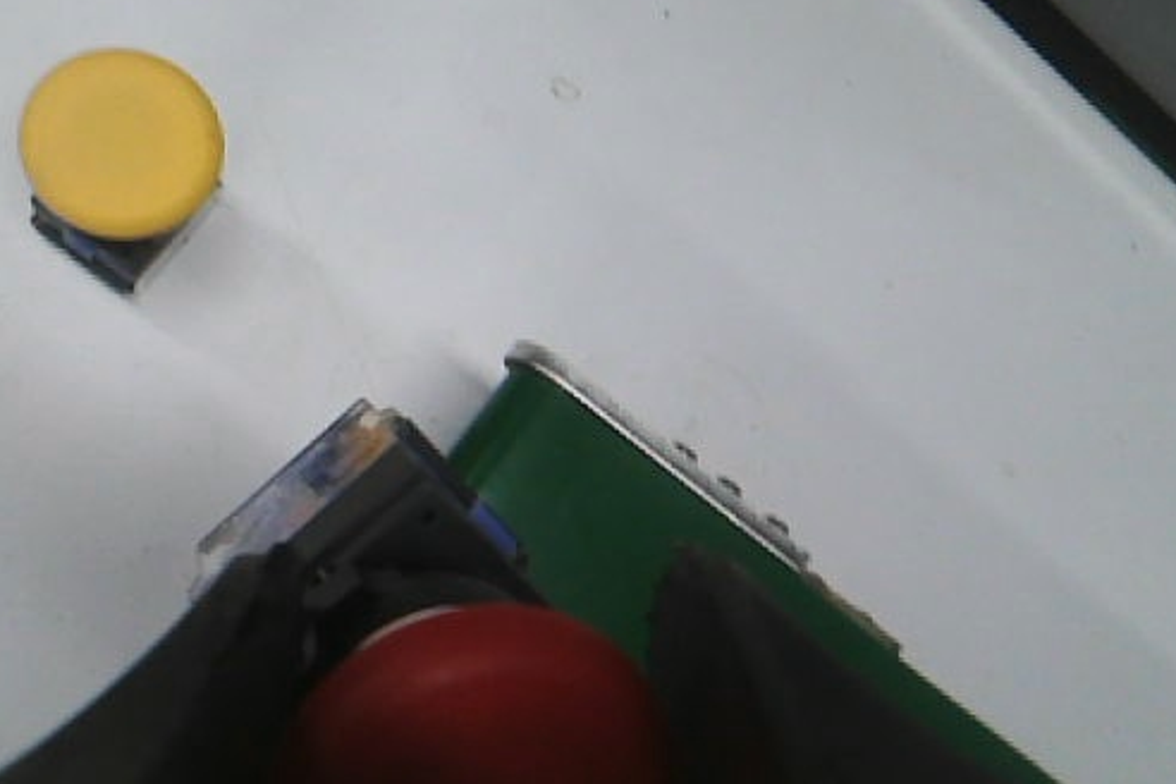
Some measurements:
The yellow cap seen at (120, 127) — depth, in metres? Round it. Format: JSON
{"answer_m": 0.23}

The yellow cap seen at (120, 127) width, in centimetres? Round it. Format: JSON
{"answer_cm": 4}

